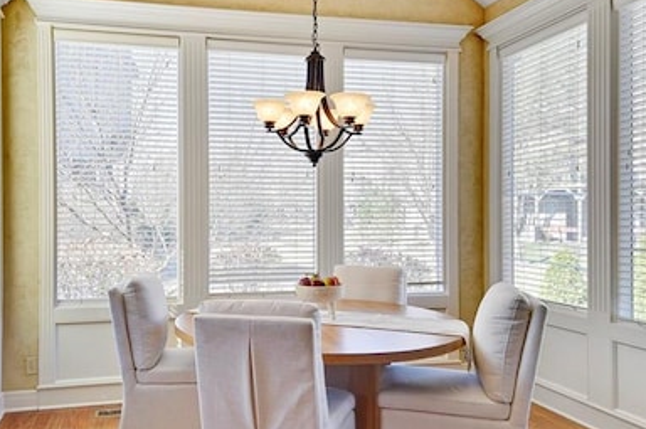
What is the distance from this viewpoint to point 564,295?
3.91 meters

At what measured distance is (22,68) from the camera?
3561mm

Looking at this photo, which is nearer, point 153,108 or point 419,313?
point 419,313

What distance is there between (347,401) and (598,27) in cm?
276

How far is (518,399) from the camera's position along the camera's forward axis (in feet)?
7.99

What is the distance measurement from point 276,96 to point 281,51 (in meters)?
0.33

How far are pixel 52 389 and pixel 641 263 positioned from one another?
370 centimetres

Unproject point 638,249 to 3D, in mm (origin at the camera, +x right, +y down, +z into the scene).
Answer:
(1748, 201, 3384)

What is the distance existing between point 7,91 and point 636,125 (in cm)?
386

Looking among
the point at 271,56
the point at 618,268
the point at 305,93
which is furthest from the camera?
the point at 271,56

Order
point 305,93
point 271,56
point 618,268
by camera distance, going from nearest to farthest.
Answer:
point 305,93 < point 618,268 < point 271,56

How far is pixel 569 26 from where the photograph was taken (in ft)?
12.7

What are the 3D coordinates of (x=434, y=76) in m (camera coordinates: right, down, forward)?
(0.86, -1.09, 4.62)

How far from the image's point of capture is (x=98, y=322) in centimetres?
370

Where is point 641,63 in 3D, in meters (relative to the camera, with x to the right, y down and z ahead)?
(1.76, -0.85, 3.40)

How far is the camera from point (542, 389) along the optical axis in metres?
4.03

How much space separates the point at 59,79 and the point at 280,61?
1568 mm

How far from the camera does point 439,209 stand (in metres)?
4.60

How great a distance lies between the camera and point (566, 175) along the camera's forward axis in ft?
12.8

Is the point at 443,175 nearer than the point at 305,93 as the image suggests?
No

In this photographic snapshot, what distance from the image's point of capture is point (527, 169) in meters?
4.27

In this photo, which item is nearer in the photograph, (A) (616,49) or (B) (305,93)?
(B) (305,93)

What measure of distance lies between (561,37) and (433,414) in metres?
2.77
